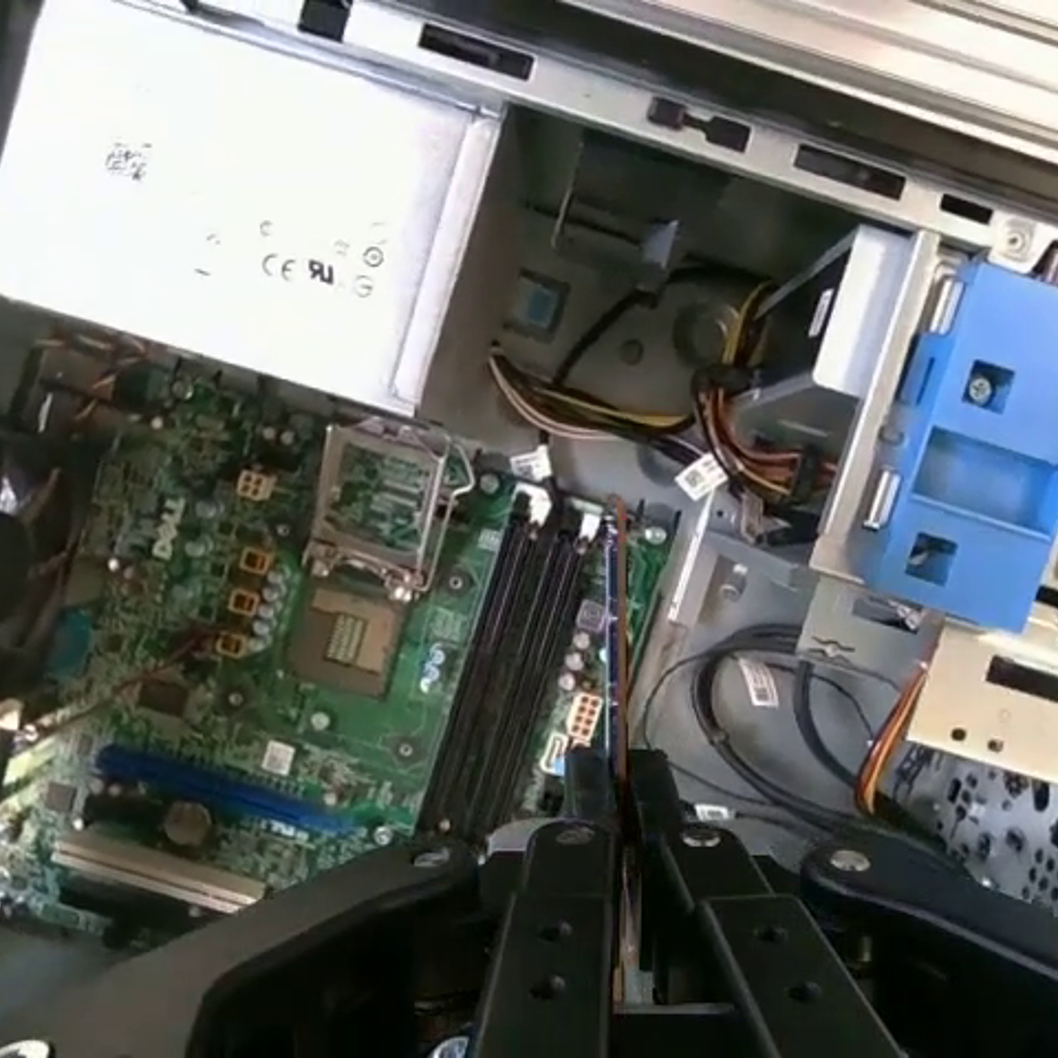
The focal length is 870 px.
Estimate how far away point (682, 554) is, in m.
0.374
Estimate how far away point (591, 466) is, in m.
0.371
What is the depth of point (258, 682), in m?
0.368
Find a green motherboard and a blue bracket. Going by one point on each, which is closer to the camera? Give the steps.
Green motherboard: at (283, 567), depth ≈ 36.4 cm
Blue bracket: at (1003, 391), depth ≈ 21.0 cm
Compare the depths: 21.0 < 36.4
Answer: blue bracket
